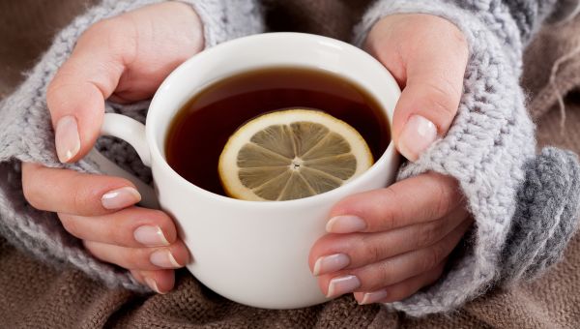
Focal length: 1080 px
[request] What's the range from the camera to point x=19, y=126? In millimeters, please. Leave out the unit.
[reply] 407
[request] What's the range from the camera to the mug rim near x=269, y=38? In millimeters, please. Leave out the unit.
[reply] 422
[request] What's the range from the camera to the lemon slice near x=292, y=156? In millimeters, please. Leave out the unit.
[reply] 393
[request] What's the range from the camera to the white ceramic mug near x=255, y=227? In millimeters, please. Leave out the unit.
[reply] 357
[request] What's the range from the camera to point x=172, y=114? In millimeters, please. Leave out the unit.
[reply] 411
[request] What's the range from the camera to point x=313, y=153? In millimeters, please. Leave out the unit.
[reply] 393
